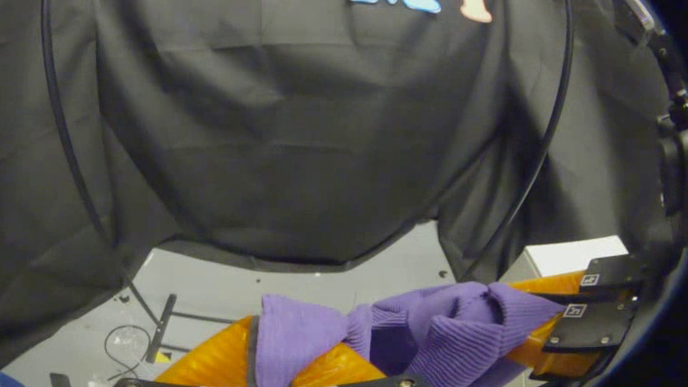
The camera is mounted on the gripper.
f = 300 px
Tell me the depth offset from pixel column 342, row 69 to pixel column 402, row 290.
37.8 cm.
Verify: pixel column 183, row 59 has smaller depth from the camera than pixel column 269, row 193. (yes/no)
Yes.
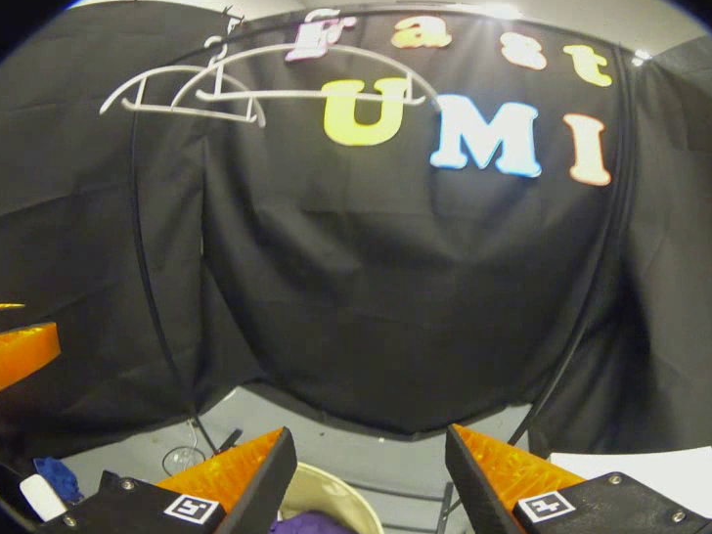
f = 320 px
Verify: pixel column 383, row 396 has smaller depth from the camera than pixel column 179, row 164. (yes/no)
No.
